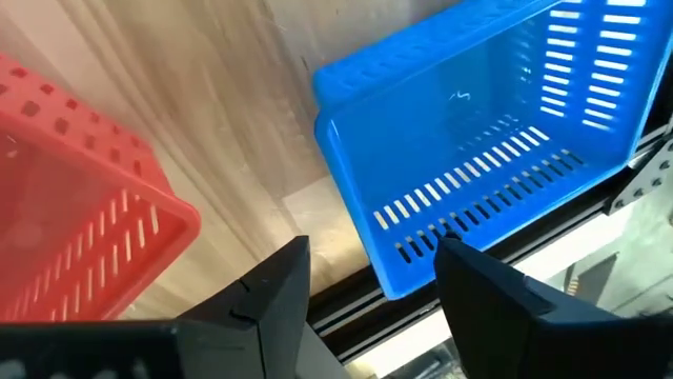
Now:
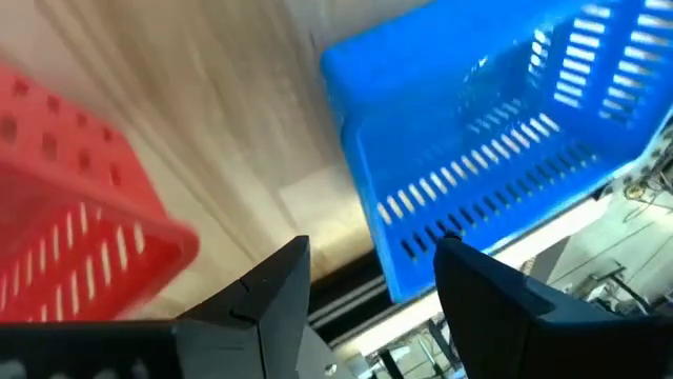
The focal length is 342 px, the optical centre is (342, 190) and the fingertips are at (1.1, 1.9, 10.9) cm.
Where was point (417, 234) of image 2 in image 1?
[413, 240]
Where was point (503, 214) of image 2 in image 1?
[495, 219]
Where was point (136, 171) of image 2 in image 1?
[152, 166]
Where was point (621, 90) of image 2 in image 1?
[600, 99]
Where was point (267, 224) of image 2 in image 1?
[273, 230]
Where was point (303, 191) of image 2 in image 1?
[305, 199]
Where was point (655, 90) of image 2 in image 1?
[630, 95]
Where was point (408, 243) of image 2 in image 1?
[404, 248]
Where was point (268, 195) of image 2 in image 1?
[273, 202]
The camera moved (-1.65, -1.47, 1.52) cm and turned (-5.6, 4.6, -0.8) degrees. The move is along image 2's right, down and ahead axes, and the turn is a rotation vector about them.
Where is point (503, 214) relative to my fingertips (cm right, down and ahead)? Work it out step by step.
Same point in image 1: (495, 219)
Lens distortion: small
With the camera's turn undone = (495, 219) rotated by (5.6, -4.6, 0.8) degrees = (462, 187)
Disparity in x = 462 - 503 = -41 px
Pixels from centre = 462 - 342 = 120 px
Depth = (focal length · move right - pixels from centre · move ahead) / disparity = (342 · (-1.65) - 120 · 1.52) / (-41) = (-564.3 - 182.4) / (-41) = -746.7 / (-41) = 18.2 cm
Right of the camera = (x - centre x) · depth / focal length = (503 - 342) · 18.2 / 342 = 8.6 cm
Down from the camera = (y - centre y) · depth / focal length = (214 - 190) · 18.2 / 342 = 1.3 cm
Offset = (right, down, depth) - fingertips = (8.6, 1.3, 18.2) - (1.1, 1.9, 10.9) = (7.5, -0.6, 7.3) cm
Would the fingertips close on that exact spot? no
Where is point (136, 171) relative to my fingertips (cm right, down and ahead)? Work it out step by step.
Same point in image 1: (152, 166)
Lens distortion: small
With the camera's turn undone = (152, 166) rotated by (5.6, -4.6, 0.8) degrees = (112, 127)
Disparity in y = 127 - 171 = -44 px
Pixels from centre = 127 - 190 = -63 px
Depth = (focal length · move down - pixels from centre · move ahead) / disparity = (342 · (-1.47) - (-63) · 1.52) / (-44) = (-502.74 - (-95.76)) / (-44) = -406.98 / (-44) = 9.2 cm
Right of the camera = (x - centre x) · depth / focal length = (136 - 342) · 9.2 / 342 = -5.5 cm
Down from the camera = (y - centre y) · depth / focal length = (171 - 190) · 9.2 / 342 = -0.5 cm
Offset = (right, down, depth) - fingertips = (-5.5, -0.5, 9.2) - (1.1, 1.9, 10.9) = (-6.6, -2.4, -1.7) cm
Would the fingertips close on that exact spot? no
